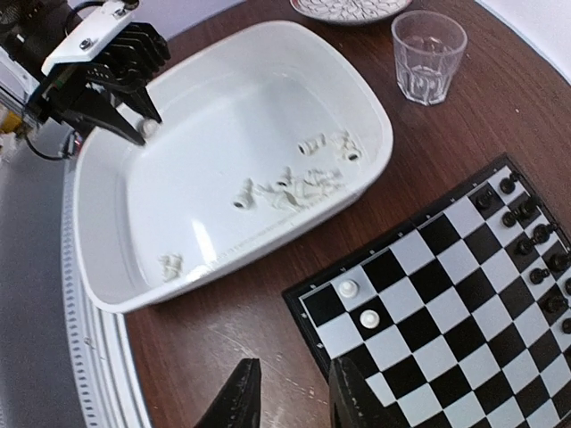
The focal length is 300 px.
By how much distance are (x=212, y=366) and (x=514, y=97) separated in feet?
1.606

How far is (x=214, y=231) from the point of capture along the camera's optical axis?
13.22 inches

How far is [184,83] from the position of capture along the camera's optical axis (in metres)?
0.372

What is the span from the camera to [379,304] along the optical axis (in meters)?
0.253

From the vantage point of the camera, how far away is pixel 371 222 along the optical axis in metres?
0.298

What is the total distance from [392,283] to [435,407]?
123mm

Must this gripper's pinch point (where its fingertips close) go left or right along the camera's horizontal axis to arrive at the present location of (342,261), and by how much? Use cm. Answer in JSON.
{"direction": "right", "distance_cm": 4.7}

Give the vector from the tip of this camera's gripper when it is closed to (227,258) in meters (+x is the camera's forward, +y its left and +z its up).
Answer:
(0.143, 0.052, 0.018)

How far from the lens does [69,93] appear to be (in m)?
0.155

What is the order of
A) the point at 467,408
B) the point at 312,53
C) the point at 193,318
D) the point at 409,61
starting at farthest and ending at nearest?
the point at 312,53 > the point at 193,318 > the point at 409,61 > the point at 467,408

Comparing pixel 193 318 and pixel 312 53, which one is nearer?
pixel 193 318

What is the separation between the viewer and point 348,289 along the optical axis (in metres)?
0.261

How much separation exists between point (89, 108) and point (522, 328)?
39.7 centimetres

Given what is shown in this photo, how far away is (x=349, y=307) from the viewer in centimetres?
25.9

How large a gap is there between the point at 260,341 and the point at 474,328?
0.671 feet

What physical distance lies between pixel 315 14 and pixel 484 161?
0.345m

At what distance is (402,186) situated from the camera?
0.303 m

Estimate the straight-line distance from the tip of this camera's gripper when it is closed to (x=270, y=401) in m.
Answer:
0.213

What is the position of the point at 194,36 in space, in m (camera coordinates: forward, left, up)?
(0.512, 0.189, 0.349)

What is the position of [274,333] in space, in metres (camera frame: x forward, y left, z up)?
(0.282, 0.015, -0.120)

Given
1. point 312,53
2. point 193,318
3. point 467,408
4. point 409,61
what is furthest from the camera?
point 312,53

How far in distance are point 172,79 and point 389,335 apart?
39.4 cm

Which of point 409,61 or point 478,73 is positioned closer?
point 409,61

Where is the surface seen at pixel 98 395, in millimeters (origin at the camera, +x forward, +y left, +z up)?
(297, 256, -246)

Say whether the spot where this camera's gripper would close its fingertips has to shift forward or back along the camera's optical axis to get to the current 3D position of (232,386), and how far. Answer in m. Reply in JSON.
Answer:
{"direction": "back", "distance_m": 0.020}

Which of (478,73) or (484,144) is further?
(478,73)

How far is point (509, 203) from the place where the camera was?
249mm
